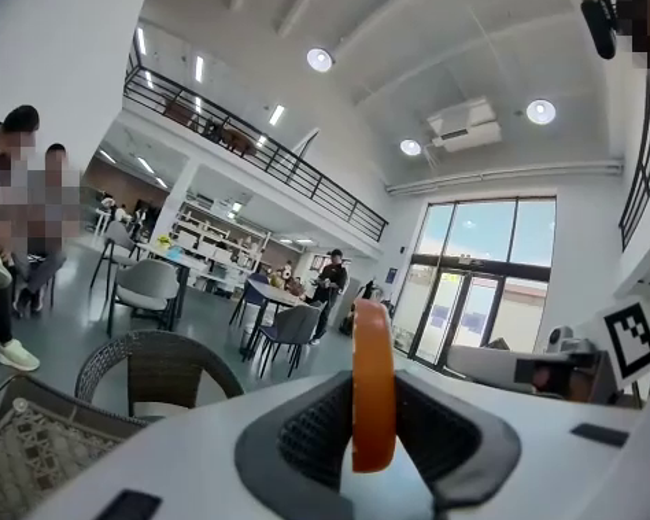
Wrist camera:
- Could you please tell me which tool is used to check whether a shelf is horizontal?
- A spirit level
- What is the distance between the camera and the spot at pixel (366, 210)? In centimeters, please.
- Around 584 centimetres.
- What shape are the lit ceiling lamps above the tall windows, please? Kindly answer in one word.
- Round
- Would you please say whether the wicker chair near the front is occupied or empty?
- It is empty.
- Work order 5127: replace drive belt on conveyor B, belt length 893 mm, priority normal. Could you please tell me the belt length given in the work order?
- 893 mm
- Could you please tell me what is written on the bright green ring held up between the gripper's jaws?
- The ring is orange, with no visible writing.
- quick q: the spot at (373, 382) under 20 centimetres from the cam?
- Yes.
